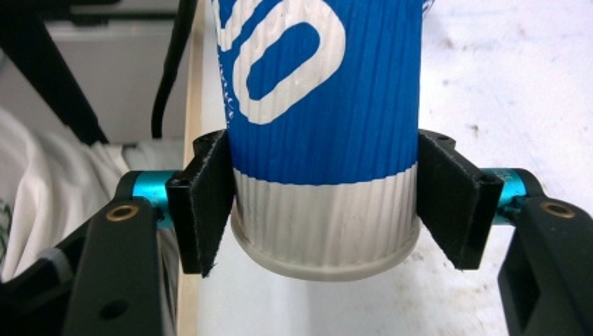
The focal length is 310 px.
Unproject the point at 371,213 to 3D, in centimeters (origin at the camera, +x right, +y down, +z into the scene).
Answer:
(2.0, 1.2, 8.2)

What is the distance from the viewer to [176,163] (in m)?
0.36

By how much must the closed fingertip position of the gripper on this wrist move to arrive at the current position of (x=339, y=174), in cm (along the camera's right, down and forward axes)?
(0.2, -0.5, -3.5)

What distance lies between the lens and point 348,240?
82 millimetres

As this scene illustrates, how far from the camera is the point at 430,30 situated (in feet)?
1.19

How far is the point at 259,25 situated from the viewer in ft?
0.23

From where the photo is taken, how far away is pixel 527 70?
0.33 m

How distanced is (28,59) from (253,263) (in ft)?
1.24

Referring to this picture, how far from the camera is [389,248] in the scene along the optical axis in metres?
0.09

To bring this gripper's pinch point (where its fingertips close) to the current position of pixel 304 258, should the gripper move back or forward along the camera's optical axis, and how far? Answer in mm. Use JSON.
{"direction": "back", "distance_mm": 29}

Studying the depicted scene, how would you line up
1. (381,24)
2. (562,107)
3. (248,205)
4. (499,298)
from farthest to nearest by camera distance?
(562,107) → (499,298) → (248,205) → (381,24)

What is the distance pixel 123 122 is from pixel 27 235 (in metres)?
0.99

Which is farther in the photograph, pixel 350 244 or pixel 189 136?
pixel 189 136

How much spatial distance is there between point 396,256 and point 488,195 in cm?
3.1

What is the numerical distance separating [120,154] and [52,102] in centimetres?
15.3

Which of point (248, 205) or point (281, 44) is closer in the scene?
point (281, 44)

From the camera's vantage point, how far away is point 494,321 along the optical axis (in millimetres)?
208

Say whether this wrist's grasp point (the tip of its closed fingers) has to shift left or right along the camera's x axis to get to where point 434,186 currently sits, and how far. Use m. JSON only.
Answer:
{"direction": "right", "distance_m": 0.031}

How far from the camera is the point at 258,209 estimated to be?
0.09 meters

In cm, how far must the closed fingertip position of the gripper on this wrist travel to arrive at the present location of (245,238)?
3.4

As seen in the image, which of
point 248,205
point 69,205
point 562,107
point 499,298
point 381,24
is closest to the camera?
point 381,24

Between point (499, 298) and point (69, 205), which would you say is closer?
point (499, 298)

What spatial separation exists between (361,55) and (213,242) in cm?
6.1

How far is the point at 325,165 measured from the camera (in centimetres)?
7.7

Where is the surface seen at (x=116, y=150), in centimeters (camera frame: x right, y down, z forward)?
(-21.8, -2.0, 36.7)

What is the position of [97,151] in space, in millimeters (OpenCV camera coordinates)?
(-235, -18, 356)

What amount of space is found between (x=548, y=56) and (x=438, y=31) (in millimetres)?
126
